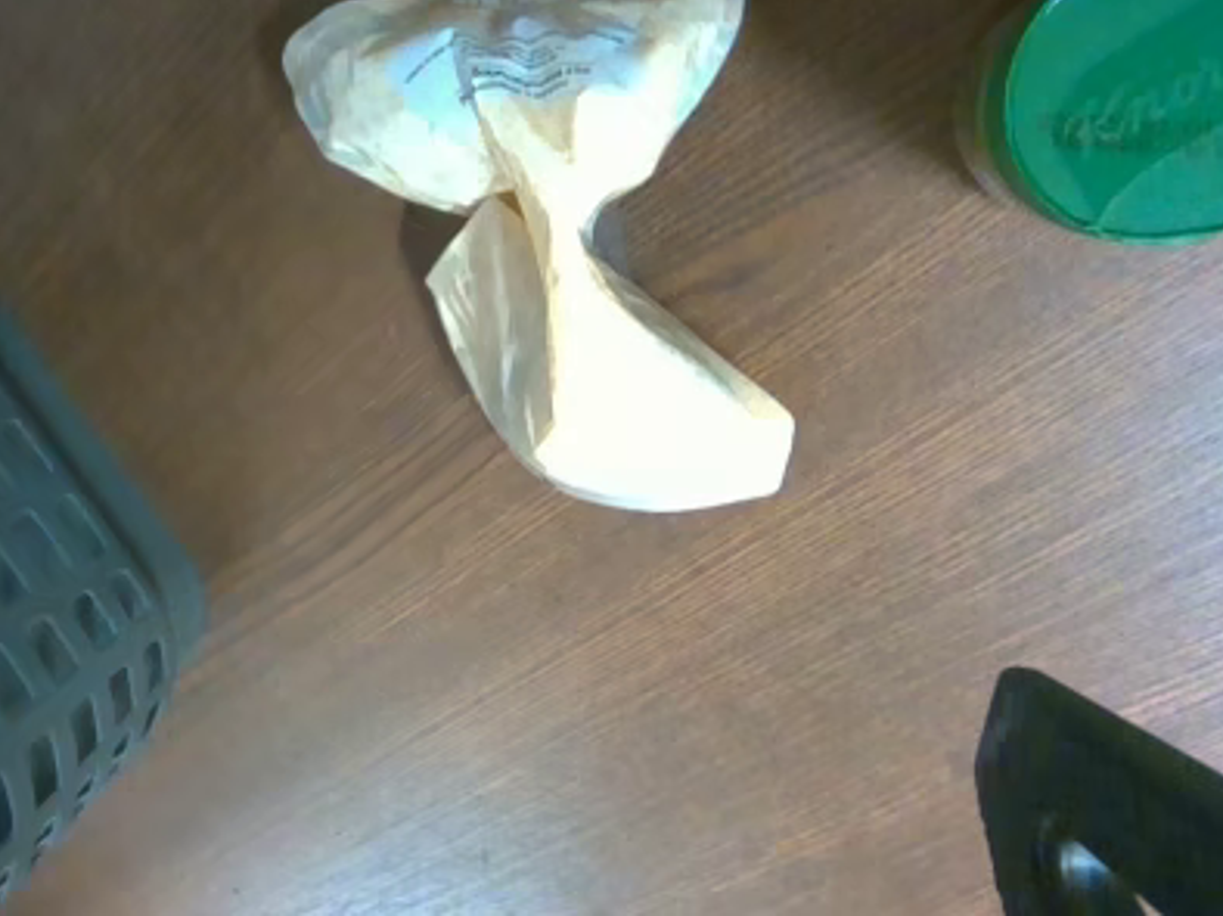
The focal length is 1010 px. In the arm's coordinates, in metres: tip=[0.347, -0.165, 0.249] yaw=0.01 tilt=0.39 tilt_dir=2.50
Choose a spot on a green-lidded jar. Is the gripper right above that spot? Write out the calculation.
Green-lidded jar: pixel (1156, 107)
Spot straight below the gripper: (716, 316)
Error right in the image ≈ 0.097 m
Error up in the image ≈ 0.064 m
Image right, in the arm's axes = (cos(yaw), sin(yaw)) = (cos(0.01), sin(0.01)) = (1.000, 0.010)
Image up, in the arm's axes = (-sin(yaw), cos(yaw)) = (-0.010, 1.000)
Move = error right × image right + error up × image up = 0.097 × (1.000, 0.010) + 0.064 × (-0.010, 1.000) = (0.096, 0.065) m
New position = tip + move = (0.347, -0.165) + (0.096, 0.065) = (0.443, -0.100) m
Length of the move = √(0.096² + 0.065²) = 0.116 m
Lined up (within 0.02 m)? 0.116 ≥ 0.02, so no
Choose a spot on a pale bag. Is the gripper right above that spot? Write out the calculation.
Pale bag: pixel (495, 91)
Spot straight below the gripper: (716, 316)
Error right in the image ≈ -0.055 m
Error up in the image ≈ 0.069 m
Image right, in the arm's axes = (cos(yaw), sin(yaw)) = (cos(0.01), sin(0.01)) = (1.000, 0.010)
Image up, in the arm's axes = (-sin(yaw), cos(yaw)) = (-0.010, 1.000)
Move = error right × image right + error up × image up = -0.055 × (1.000, 0.010) + 0.069 × (-0.010, 1.000) = (-0.056, 0.068) m
New position = tip + move = (0.347, -0.165) + (-0.056, 0.068) = (0.291, -0.097) m
Length of the move = √((-0.056)² + 0.068²) = 0.088 m
Lined up (within 0.02 m)? 0.088 ≥ 0.02, so no
